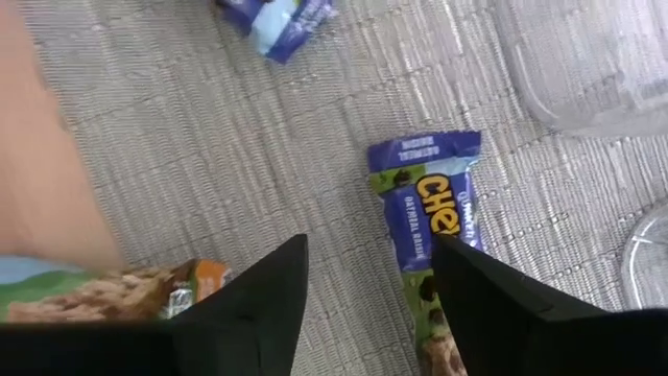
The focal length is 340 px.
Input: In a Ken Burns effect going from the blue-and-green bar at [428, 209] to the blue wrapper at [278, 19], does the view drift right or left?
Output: Left
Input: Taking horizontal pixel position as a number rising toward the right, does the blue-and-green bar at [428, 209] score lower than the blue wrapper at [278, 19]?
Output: No
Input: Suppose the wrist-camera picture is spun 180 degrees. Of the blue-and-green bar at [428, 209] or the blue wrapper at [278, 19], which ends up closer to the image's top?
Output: The blue-and-green bar
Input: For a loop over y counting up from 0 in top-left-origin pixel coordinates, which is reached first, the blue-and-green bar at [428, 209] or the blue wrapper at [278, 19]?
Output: The blue wrapper
